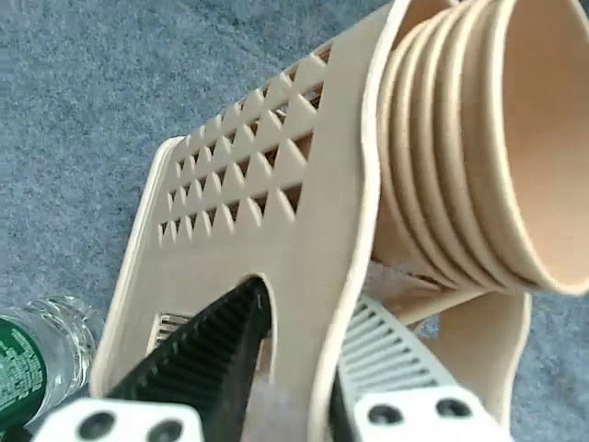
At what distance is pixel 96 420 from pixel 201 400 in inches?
0.77

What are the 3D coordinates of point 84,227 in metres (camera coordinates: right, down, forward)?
(-0.146, 0.009, 0.302)

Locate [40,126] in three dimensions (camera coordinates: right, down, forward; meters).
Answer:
(-0.173, -0.063, 0.295)

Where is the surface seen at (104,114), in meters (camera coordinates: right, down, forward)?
(-0.129, -0.071, 0.296)

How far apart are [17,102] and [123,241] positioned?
0.120 metres

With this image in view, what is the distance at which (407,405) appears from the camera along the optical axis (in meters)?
0.077

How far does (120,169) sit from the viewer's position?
0.981ft

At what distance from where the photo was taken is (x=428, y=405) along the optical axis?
0.250 ft

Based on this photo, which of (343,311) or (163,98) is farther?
(163,98)

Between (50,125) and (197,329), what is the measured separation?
257mm

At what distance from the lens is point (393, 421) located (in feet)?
0.254

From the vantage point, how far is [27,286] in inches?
12.04

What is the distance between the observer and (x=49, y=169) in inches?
11.73

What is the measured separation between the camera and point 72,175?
11.76 inches

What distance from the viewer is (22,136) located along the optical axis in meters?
0.295

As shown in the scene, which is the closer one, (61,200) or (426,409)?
(426,409)

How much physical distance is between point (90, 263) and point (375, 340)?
261 mm

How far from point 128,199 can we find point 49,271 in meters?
0.079

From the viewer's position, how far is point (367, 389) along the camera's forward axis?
0.280 ft

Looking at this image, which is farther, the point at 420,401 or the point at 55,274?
the point at 55,274

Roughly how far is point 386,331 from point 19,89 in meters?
0.305
